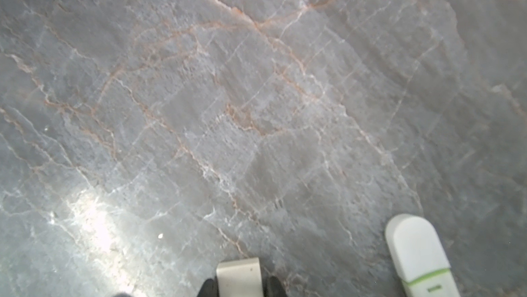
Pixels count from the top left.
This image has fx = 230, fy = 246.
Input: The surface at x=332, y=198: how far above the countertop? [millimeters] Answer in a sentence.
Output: Its height is 0 millimetres.
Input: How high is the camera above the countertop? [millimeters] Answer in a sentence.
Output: The camera is at 100 millimetres.
